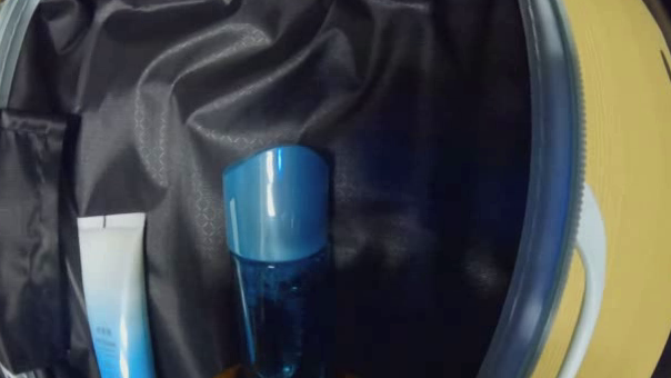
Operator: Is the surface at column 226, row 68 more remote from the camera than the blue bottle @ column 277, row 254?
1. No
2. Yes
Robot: 2
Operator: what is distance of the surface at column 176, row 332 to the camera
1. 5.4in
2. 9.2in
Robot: 1
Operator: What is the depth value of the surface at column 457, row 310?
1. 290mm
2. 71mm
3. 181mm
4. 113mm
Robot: 4
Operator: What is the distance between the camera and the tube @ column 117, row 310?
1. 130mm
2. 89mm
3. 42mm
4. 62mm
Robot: 1
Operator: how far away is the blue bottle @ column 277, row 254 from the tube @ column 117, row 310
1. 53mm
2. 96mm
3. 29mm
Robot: 2
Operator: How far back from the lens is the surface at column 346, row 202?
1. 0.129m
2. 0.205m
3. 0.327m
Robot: 1
